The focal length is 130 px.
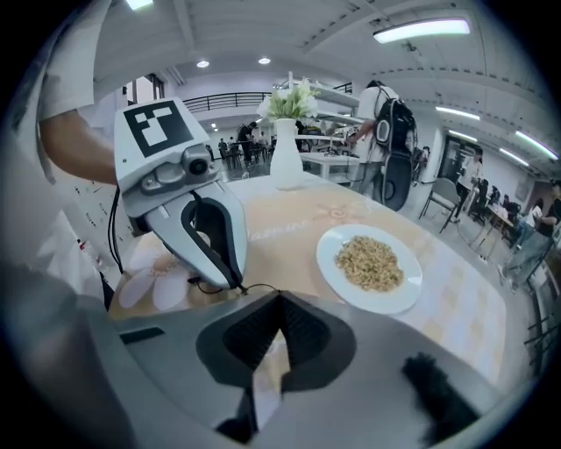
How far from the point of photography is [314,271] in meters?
0.161

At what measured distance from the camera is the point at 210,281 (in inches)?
4.07

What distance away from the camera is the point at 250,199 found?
14.08 inches

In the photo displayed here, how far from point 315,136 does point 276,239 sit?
7.409 feet

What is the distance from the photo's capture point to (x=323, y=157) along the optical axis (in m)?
1.423

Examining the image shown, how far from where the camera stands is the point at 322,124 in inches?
85.08

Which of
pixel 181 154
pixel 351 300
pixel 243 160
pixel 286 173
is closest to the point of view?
pixel 181 154

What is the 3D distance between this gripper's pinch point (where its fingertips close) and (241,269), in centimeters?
3.9

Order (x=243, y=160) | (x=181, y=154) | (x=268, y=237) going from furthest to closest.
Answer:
1. (x=243, y=160)
2. (x=268, y=237)
3. (x=181, y=154)

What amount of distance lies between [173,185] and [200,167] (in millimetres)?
30

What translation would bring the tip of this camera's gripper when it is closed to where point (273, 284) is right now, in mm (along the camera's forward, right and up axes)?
(42, -5, -18)

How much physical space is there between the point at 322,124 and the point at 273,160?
104.76 inches

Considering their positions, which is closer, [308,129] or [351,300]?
[351,300]

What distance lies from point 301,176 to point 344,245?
280mm

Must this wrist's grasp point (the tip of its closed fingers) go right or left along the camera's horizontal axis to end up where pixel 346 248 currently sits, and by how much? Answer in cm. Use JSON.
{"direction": "right", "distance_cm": 9.5}

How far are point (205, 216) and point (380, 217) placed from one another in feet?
1.079

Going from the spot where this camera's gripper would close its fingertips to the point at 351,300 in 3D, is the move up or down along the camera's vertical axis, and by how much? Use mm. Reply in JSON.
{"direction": "down", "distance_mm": 25}

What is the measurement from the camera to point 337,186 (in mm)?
424

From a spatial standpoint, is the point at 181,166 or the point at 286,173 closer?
the point at 181,166

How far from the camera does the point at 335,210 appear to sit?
0.938 ft

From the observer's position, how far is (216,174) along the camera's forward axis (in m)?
0.134

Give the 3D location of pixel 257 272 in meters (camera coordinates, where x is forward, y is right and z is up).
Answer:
(0.163, -0.034, -0.061)

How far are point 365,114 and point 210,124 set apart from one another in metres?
5.039

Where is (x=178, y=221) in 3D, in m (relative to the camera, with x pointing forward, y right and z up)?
(0.101, -0.096, 0.003)

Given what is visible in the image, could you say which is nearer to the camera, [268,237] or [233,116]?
[268,237]

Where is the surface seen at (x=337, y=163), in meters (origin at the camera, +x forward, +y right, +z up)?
(1.351, 0.615, 0.700)

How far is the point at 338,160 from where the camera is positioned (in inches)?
52.70
